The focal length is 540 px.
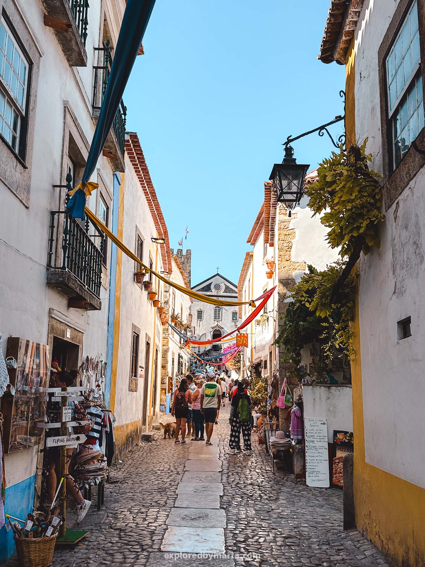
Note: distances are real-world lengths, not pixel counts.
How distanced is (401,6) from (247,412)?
8.90 m

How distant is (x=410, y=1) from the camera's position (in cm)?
443

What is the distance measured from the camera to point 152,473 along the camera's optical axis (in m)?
9.16

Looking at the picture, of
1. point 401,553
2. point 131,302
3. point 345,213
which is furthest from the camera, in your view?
point 131,302

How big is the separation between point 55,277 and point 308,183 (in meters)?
3.24

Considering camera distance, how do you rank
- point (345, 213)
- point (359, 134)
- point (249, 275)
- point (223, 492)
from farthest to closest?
1. point (249, 275)
2. point (223, 492)
3. point (359, 134)
4. point (345, 213)

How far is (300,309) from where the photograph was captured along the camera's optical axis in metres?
11.4

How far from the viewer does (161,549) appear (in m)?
5.04

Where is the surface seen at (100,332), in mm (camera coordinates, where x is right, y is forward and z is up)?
(-1941, 9359, -840)

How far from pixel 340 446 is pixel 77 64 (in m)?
7.15

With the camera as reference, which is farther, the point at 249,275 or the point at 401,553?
the point at 249,275

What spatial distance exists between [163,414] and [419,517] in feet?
63.3

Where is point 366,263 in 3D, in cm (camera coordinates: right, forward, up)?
(164, 575, 22)

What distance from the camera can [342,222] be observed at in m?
5.09

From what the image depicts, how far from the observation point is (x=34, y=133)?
18.6ft

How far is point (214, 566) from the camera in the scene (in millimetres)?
4617

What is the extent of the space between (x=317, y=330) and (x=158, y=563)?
759 centimetres

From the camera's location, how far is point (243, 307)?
31766 mm

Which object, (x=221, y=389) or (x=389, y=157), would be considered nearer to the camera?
(x=389, y=157)

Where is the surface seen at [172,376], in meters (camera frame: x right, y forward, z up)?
(-1.83, 24.95, -4.27)

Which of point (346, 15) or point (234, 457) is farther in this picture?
point (234, 457)

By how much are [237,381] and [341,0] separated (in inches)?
358

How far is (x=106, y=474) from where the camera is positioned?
20.8ft
